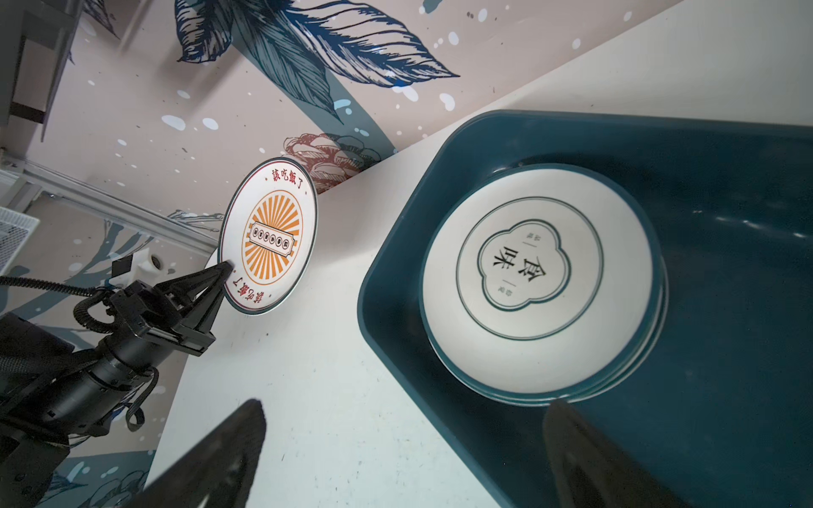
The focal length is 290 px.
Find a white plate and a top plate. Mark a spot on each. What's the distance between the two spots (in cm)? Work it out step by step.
White plate: at (543, 300), depth: about 21.9 cm
Top plate: at (269, 225), depth: about 35.2 cm
Gap in the image plane: about 28.1 cm
Depth gap = 35.2 - 21.9 = 13.3 cm
Total distance = sqrt(gap in the image plane^2 + depth gap^2) = sqrt(28.1^2 + 13.3^2) = 31.1 cm
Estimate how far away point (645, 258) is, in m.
0.18
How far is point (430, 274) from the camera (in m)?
0.28
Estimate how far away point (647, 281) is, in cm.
17.7
